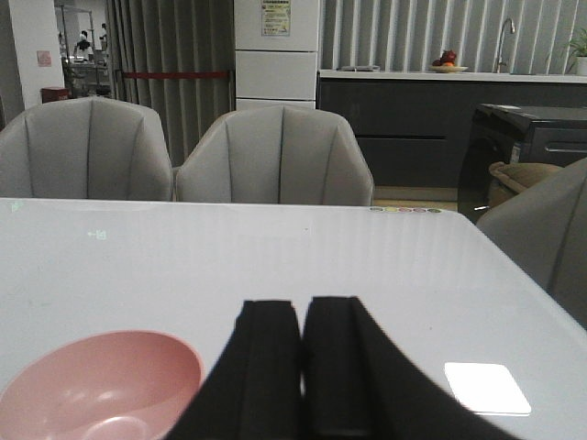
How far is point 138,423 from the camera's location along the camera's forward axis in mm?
338

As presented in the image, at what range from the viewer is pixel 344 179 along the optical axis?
107.5cm

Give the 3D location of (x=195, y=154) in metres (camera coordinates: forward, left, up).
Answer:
(1.098, 0.247, 0.137)

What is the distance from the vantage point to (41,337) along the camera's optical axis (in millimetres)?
459

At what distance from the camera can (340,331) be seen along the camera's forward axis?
0.336 ft

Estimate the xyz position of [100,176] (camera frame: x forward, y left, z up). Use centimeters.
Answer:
(116.5, 50.7, 8.8)

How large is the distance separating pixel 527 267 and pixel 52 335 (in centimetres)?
68.2

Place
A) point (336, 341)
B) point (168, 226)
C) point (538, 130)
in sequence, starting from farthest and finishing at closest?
1. point (538, 130)
2. point (168, 226)
3. point (336, 341)

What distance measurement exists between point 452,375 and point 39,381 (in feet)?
1.135

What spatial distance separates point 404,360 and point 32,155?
4.116 feet

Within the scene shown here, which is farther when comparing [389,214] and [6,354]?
[389,214]

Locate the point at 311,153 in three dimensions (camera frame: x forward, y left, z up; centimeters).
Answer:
(113.7, -3.6, 14.4)

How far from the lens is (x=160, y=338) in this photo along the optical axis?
1.169ft

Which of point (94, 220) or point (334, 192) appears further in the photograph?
point (334, 192)

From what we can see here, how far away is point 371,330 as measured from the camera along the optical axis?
99mm

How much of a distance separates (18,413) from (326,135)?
91.1 centimetres

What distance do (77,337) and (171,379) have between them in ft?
0.557

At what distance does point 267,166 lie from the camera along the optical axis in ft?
3.819

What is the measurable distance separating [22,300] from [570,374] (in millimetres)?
589

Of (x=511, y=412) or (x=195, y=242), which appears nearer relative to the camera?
(x=511, y=412)

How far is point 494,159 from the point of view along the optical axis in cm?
184.7

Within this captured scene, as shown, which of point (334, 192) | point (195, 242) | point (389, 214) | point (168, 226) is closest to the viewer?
point (195, 242)

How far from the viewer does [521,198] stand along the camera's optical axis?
769 millimetres
